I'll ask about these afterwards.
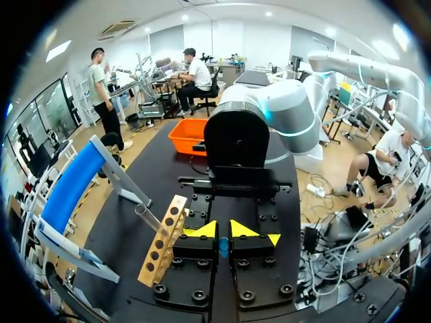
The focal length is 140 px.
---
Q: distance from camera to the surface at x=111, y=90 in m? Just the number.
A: 3.11
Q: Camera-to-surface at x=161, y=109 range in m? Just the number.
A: 2.33
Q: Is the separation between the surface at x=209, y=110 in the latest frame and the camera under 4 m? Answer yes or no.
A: yes
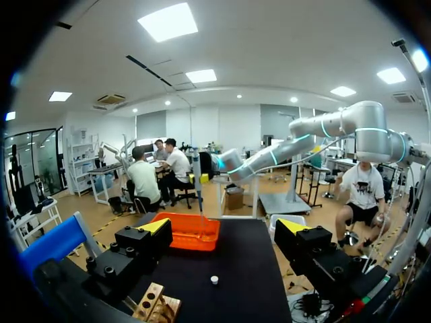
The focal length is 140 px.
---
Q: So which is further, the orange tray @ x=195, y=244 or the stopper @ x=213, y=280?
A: orange tray
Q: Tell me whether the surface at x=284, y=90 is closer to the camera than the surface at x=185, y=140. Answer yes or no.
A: yes
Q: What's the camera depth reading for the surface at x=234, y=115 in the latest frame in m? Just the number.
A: 5.08
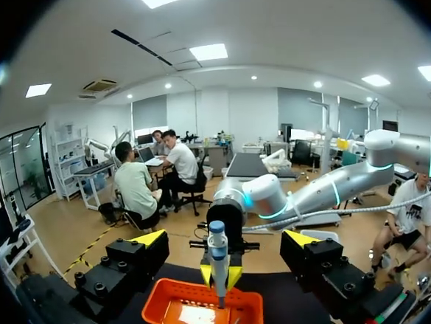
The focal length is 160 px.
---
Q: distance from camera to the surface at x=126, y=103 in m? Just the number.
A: 4.96
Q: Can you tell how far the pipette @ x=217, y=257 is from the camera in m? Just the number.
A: 0.16
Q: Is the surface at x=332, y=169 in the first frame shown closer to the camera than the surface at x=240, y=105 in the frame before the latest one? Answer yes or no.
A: yes
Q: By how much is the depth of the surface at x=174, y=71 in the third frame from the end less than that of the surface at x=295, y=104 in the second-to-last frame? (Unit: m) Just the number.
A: 2.35
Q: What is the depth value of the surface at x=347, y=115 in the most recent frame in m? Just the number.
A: 3.98
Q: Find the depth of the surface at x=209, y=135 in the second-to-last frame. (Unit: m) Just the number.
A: 5.10
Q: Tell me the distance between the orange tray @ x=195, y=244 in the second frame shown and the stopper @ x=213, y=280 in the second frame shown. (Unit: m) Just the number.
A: 0.18
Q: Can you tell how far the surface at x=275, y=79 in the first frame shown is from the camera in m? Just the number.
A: 1.56
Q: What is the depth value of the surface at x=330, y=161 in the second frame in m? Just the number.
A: 3.15
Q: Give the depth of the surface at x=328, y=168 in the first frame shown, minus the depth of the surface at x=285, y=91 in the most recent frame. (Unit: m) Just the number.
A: -2.83
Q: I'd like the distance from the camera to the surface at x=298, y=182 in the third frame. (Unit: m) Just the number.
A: 3.14
